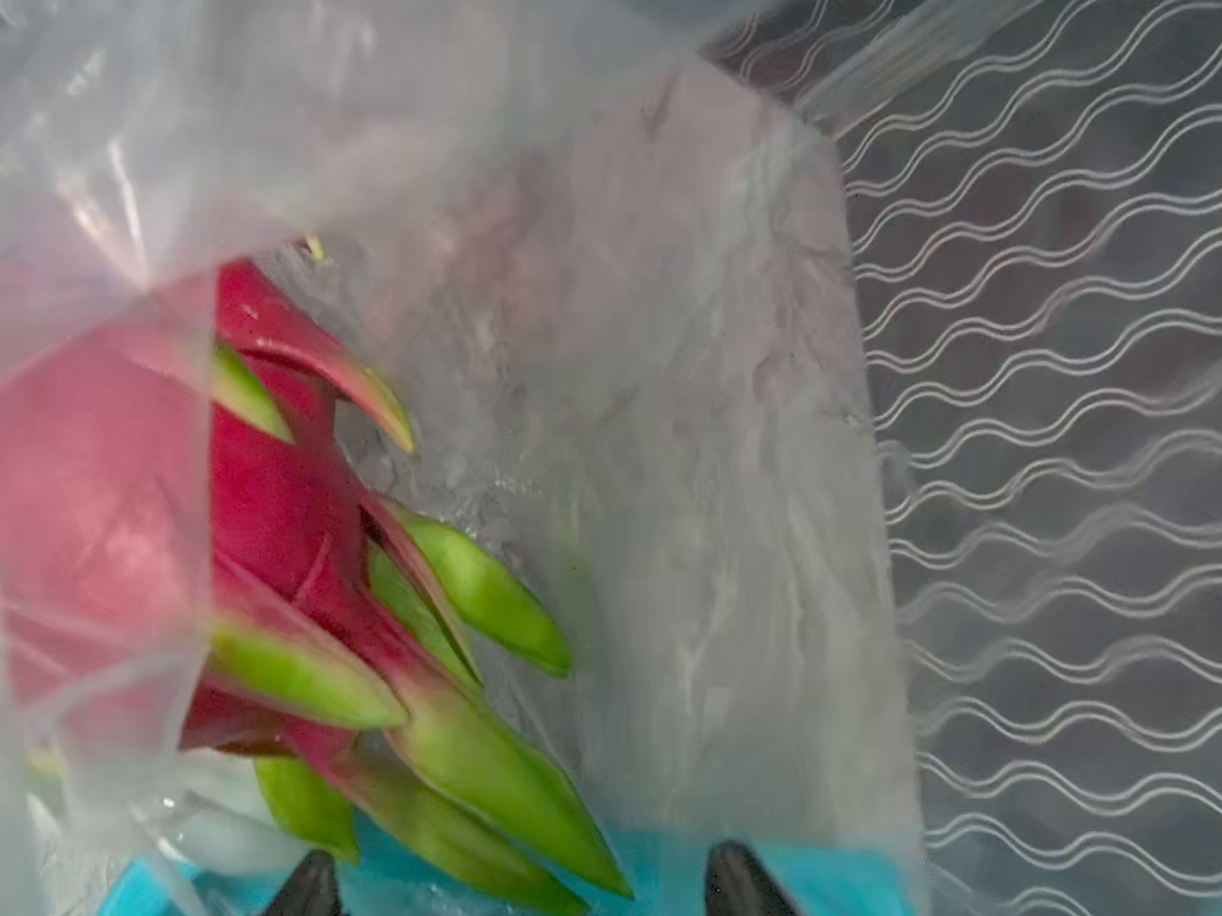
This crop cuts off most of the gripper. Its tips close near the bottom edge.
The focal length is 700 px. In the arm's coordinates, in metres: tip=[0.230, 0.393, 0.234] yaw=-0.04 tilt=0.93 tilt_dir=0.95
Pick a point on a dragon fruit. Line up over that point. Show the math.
Dragon fruit: at (340, 690)
Where the gripper would land: (187, 766)
Gap right in the picture ≈ -0.008 m (measured in the arm's xy plane; from this camera angle, the point appears right of the landing spot)
Gap up in the picture ≈ 0.026 m
Picture right, in the arm's axes = (cos(yaw), sin(yaw)) = (cos(-0.04), sin(-0.04)) = (0.999, -0.040)
Picture up, in the arm's axes = (-sin(yaw), cos(yaw)) = (0.040, 0.999)
Move = gap right × picture right + gap up × picture up = -0.008 × (0.999, -0.040) + 0.026 × (0.040, 0.999) = (-0.007, 0.026) m
Target = tip + move = (0.230, 0.393) + (-0.007, 0.026) = (0.223, 0.419) m
Distance to move = √((-0.007)² + 0.026²) = 0.027 m
Already lined up (within 0.02 m)? 0.027 ≥ 0.02, so no
